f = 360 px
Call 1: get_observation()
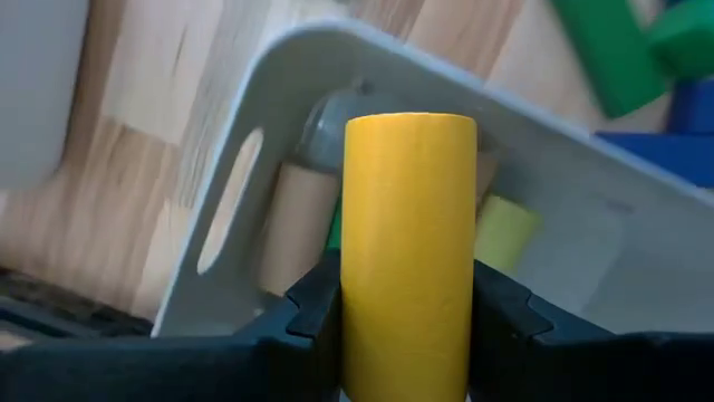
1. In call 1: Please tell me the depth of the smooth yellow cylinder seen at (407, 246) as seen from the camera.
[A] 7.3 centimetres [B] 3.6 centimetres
[A] 7.3 centimetres
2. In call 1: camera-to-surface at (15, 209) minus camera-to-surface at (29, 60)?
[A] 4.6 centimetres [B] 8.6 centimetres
[A] 4.6 centimetres
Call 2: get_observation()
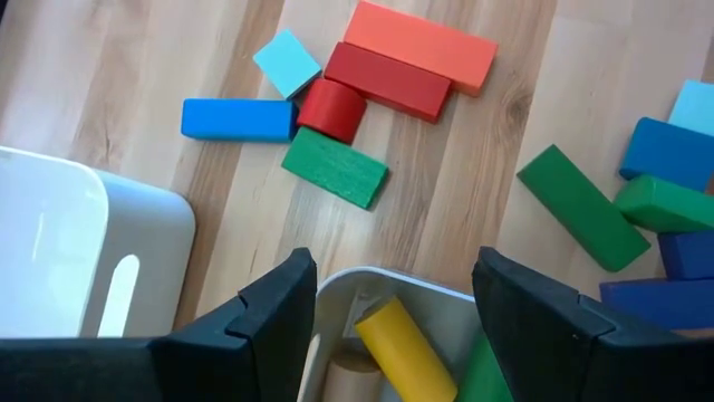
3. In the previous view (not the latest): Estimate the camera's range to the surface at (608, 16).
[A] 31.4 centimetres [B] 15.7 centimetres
[B] 15.7 centimetres
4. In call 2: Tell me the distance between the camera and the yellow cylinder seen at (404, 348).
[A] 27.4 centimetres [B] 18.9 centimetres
[B] 18.9 centimetres
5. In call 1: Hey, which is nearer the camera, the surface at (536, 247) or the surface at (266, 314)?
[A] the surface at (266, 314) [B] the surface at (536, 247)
[A] the surface at (266, 314)
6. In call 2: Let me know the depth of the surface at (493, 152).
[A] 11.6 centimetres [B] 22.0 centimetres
[B] 22.0 centimetres
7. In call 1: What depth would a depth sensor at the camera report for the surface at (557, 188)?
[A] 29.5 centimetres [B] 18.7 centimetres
[B] 18.7 centimetres
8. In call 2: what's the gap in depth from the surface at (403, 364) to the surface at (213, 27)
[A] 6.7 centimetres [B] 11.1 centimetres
[A] 6.7 centimetres
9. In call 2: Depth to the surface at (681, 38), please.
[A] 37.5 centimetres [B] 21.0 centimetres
[B] 21.0 centimetres
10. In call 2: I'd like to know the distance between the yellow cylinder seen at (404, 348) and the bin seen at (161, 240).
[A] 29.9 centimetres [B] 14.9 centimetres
[B] 14.9 centimetres
